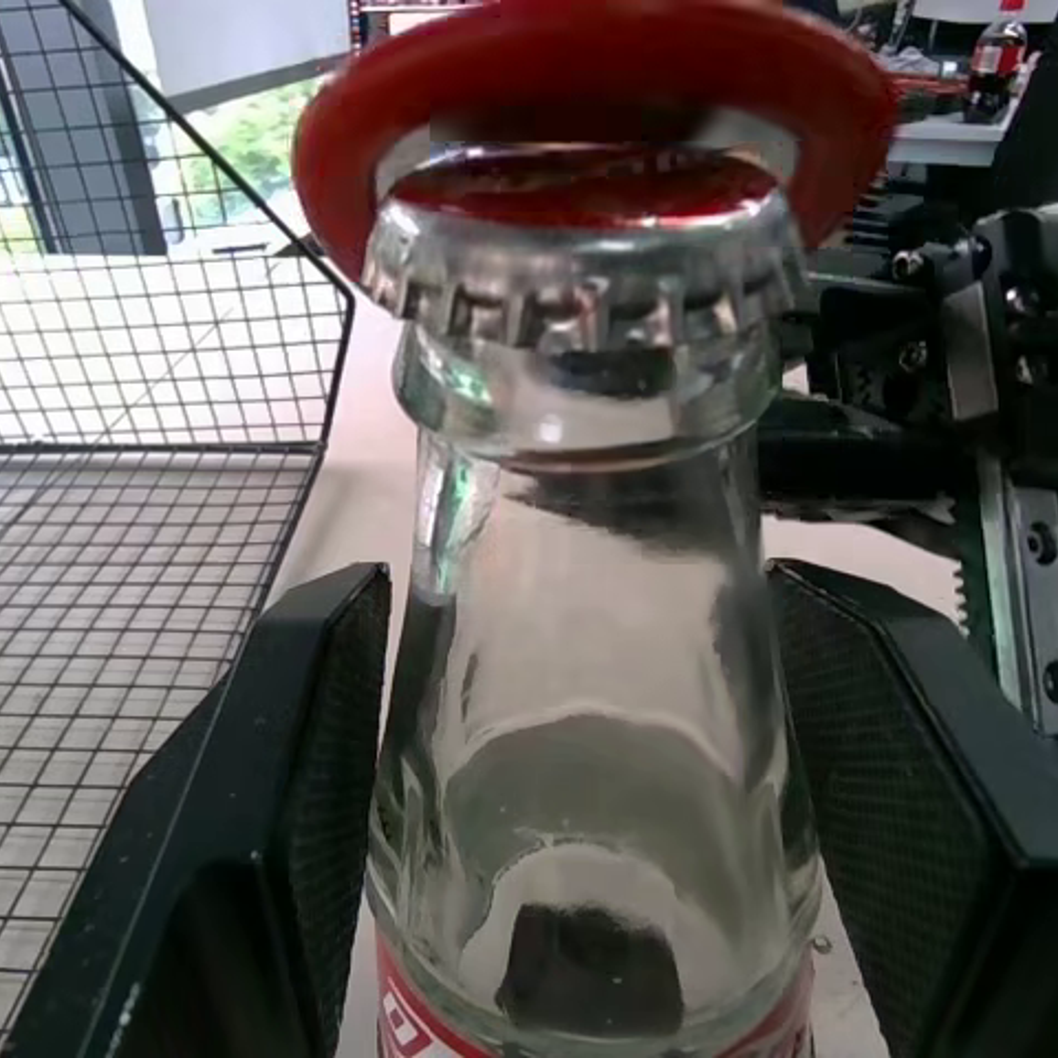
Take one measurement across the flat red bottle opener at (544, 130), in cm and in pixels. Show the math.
Physical span ~ 4.5 cm
Edges: (292, 150), (896, 104)
Span in pixels = sqrt((896 - 292)**2 + (150 - 104)**2) = 606 px
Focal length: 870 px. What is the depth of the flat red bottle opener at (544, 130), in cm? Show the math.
Depth = focal length * physical span / span in pixels = 870 * 4.5 / 606 = 6.5 cm
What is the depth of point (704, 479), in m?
0.075
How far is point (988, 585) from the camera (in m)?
0.140
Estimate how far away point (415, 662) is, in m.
0.087
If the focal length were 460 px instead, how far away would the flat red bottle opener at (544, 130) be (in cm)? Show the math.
Depth = focal length * physical span / span in pixels = 460 * 4.5 / 606 = 3.4 cm
